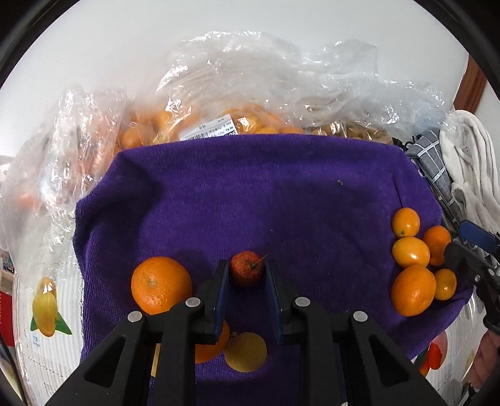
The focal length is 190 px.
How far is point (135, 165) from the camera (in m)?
0.148
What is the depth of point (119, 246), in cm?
11.8
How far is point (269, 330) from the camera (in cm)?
11.0
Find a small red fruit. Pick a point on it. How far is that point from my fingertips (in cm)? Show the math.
Where the fingertips would meet: at (247, 266), depth ≈ 13.1 cm
Small red fruit: at (247, 272), depth ≈ 11.4 cm
Forward = object depth - fingertip depth = 11.4 - 13.1 = -1.7 cm
Right of the fingertips ≈ 0.0 cm
Down from the fingertips ≈ -0.1 cm
Distance = √(forward² + right² + down²) = √((-1.7)² + 0.0² + (-0.1)²) = 1.7 cm
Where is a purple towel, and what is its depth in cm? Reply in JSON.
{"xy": [281, 194], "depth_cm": 16.8}
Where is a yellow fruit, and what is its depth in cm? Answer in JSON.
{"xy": [247, 351], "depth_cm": 8.7}
